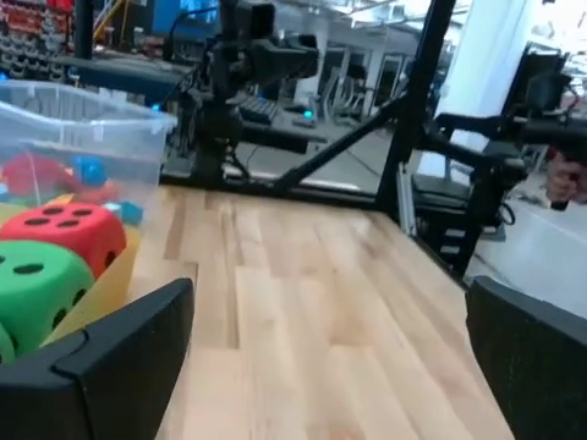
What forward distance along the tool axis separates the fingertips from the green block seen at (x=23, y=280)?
0.124 m
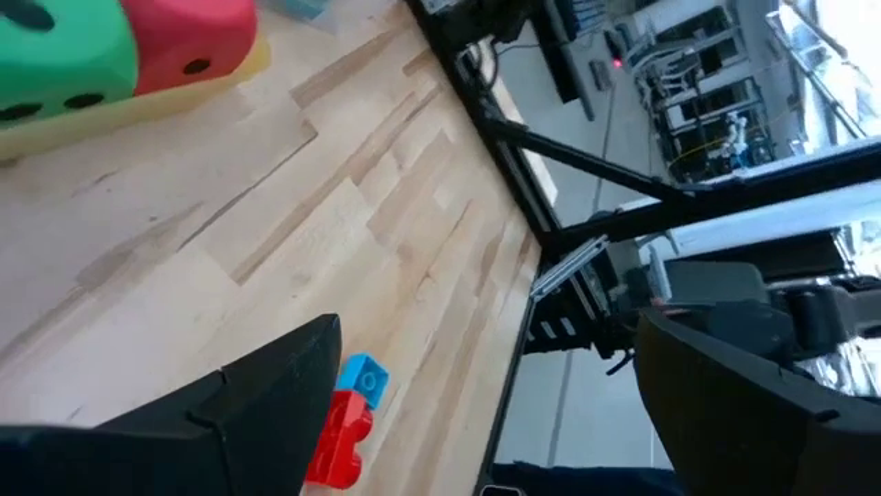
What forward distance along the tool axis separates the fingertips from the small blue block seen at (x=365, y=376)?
0.197 m
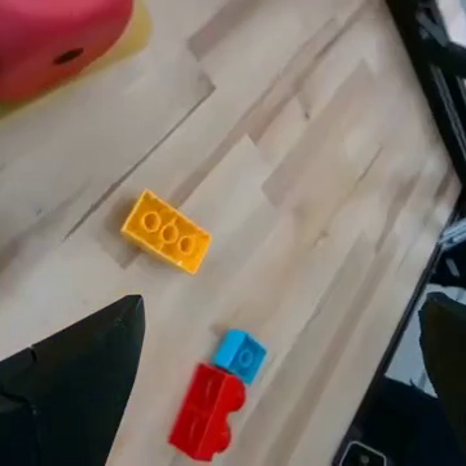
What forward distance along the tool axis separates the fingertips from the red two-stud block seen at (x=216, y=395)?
0.152 m
